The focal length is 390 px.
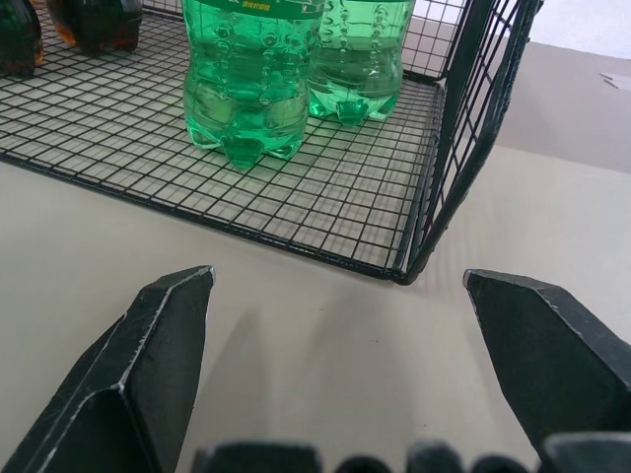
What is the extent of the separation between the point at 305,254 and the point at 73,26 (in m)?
0.219

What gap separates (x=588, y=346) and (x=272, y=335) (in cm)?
8.9

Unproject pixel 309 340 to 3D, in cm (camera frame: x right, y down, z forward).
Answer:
(-0.1, 3.5, 13.0)

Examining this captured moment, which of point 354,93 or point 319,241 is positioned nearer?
point 319,241

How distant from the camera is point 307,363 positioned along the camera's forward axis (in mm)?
124

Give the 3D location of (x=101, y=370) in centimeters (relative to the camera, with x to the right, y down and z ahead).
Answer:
(-3.3, 2.1, 6.0)

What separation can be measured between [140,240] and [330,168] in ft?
0.357

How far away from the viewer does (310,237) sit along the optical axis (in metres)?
0.166

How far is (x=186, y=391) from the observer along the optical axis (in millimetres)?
80

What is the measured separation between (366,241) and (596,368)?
0.107 metres

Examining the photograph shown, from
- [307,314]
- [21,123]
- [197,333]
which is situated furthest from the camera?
[21,123]

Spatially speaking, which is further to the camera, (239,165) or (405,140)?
(405,140)

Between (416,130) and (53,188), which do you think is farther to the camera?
(416,130)

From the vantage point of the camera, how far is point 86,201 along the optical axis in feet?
0.537

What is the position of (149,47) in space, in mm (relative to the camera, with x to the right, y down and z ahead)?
(-131, -152, 311)

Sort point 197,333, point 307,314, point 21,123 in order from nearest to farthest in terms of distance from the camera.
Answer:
point 197,333, point 307,314, point 21,123

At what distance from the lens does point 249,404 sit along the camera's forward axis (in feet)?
0.366

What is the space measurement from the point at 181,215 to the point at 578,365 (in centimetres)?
14.4

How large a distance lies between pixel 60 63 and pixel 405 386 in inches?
11.47

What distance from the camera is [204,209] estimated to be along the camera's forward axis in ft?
0.557

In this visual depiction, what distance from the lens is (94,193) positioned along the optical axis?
16.8 centimetres

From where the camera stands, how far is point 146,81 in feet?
0.862

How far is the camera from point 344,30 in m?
0.217
